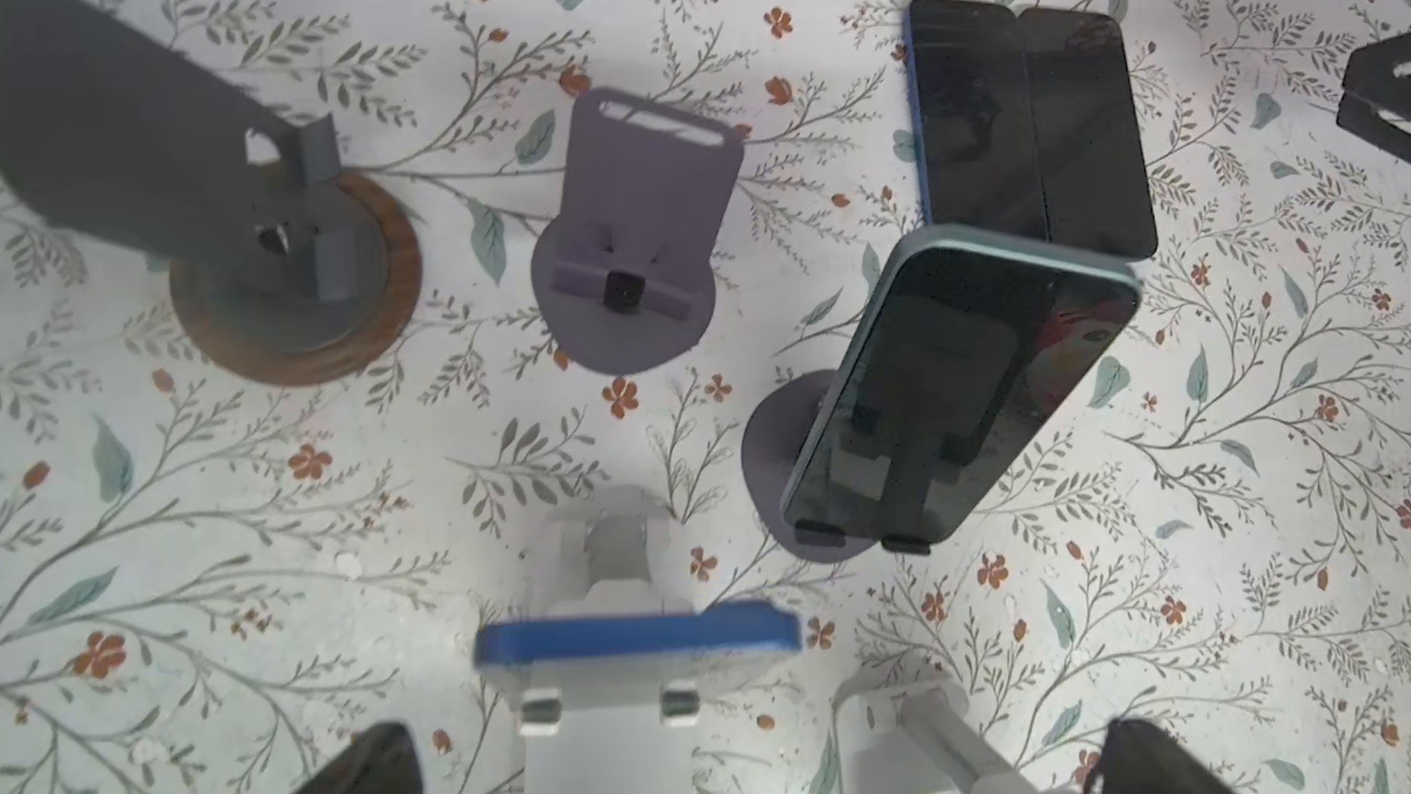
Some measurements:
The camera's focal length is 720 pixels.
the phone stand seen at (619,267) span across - 6 cm.
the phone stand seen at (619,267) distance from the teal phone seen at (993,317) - 15 cm.
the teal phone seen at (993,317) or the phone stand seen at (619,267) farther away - The phone stand.
